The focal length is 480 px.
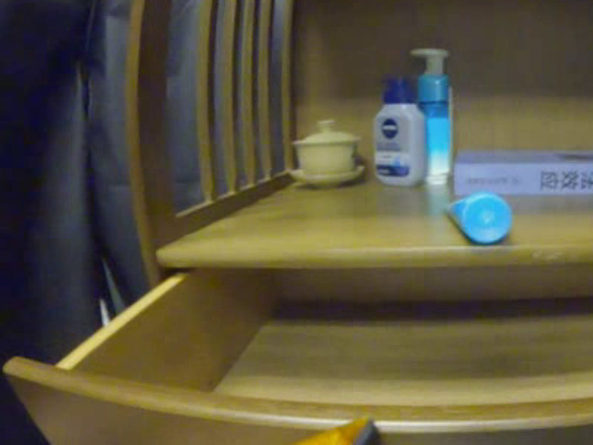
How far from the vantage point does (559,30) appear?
1.690 feet

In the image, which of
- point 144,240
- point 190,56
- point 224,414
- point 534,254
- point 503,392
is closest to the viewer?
point 224,414

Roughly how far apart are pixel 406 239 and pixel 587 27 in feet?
1.525

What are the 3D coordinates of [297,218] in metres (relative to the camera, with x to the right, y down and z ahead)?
(0.001, -0.004, 0.411)

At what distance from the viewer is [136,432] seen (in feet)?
0.600

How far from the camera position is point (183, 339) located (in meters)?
0.336

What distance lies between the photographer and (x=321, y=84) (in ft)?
2.087

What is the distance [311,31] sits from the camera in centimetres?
62.5

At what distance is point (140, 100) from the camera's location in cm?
33.3

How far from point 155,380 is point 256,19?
0.425m

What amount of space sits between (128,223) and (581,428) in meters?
0.737

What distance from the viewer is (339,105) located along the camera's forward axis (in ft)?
2.082

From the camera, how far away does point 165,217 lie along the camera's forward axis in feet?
1.200

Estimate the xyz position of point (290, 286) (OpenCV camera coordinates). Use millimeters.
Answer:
(-8, 75, 505)

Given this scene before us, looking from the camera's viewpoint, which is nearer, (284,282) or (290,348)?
(290,348)

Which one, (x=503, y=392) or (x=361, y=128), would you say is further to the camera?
(x=361, y=128)

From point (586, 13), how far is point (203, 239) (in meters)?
0.557

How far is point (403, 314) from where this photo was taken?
0.443 metres

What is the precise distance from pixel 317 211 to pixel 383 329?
134 mm

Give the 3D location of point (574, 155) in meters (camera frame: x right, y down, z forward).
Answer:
(0.310, -0.093, 0.478)

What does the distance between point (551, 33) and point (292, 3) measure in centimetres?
35.1

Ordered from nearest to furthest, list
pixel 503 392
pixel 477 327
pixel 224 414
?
pixel 224 414 → pixel 503 392 → pixel 477 327

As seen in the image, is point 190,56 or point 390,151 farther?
point 190,56
